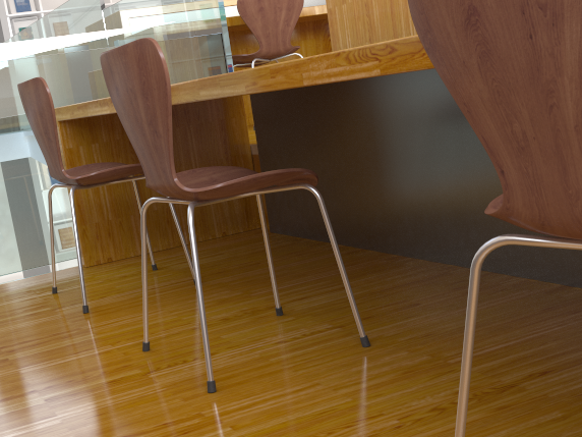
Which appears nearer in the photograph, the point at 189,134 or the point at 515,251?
the point at 515,251

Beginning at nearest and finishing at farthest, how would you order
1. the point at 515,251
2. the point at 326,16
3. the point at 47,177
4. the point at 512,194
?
the point at 512,194 < the point at 515,251 < the point at 47,177 < the point at 326,16

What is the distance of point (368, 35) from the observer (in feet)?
10.3

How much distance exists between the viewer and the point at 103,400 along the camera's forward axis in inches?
70.6

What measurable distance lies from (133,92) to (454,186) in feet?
3.38

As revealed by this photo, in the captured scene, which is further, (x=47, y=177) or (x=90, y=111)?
(x=47, y=177)

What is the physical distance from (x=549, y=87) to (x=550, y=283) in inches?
56.1

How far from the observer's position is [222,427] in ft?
5.13

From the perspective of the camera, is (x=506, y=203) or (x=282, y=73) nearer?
(x=506, y=203)

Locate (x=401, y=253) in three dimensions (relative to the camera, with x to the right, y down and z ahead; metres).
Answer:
(0.34, 0.11, 2.78)

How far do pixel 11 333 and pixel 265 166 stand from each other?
52.7 inches

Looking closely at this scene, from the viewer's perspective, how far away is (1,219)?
327cm

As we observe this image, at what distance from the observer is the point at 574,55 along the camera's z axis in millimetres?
841

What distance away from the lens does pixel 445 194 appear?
2.53 meters

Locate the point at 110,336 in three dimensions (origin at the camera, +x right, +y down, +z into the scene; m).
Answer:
(-0.47, 0.31, 2.30)

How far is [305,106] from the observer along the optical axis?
123 inches

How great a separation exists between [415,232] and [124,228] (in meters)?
1.26

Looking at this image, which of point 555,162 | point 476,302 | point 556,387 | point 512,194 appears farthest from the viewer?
point 556,387

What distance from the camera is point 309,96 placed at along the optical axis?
3.10 metres

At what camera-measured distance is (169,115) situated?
1734 millimetres

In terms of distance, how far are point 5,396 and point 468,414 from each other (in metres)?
1.01

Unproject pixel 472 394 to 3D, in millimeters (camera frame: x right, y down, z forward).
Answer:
(312, 304, 1563)

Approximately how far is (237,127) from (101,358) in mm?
1696
